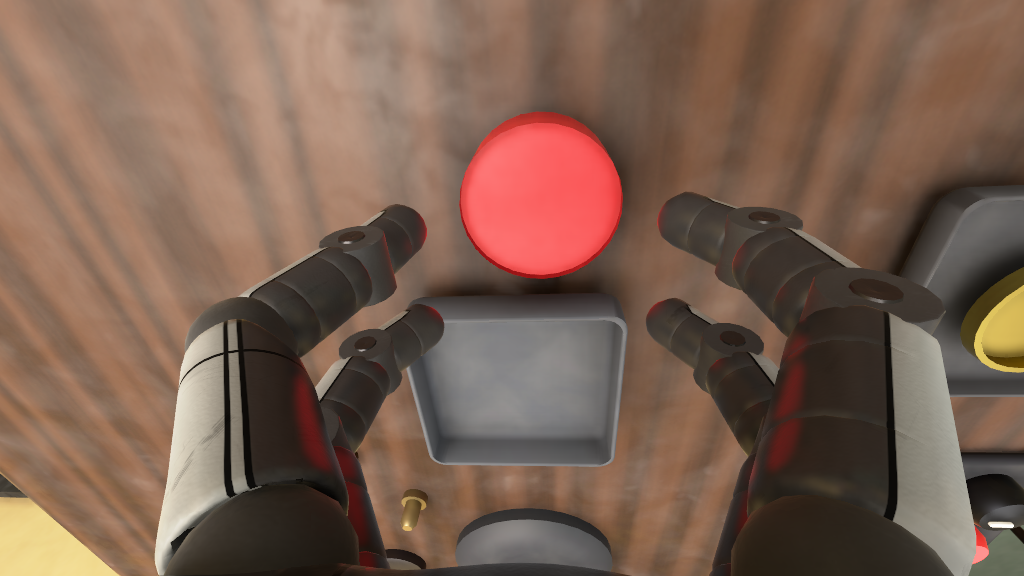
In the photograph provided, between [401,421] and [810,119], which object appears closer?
[810,119]

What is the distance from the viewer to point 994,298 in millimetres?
195

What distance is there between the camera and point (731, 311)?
0.803ft

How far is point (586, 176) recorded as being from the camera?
0.18m

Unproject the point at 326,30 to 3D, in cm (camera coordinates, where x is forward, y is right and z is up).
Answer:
(18.0, -8.1, 11.2)

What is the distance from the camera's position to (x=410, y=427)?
1.040 ft

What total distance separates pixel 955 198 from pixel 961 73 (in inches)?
2.06

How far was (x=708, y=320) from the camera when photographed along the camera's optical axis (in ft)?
0.42

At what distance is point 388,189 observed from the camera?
8.55 inches

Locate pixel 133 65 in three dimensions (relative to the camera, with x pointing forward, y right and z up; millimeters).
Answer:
(192, -176, 103)

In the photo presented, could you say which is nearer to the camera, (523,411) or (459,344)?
(459,344)

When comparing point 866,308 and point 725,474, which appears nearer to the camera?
point 866,308

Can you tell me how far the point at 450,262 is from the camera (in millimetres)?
238

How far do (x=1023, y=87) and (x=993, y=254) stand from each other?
0.08 metres

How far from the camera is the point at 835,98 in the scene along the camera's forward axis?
0.600 feet

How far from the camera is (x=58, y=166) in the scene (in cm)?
22.1

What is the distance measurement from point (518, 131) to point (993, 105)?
0.21m

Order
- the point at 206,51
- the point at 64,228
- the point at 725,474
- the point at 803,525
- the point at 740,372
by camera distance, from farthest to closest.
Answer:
the point at 725,474 > the point at 64,228 > the point at 206,51 > the point at 740,372 > the point at 803,525

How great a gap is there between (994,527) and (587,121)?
0.40m

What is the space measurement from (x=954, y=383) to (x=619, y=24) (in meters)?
0.28

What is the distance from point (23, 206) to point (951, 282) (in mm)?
507

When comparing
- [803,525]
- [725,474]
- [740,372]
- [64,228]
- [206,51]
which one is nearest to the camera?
[803,525]

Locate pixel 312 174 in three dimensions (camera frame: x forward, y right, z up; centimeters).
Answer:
(21.5, -10.4, 5.9)
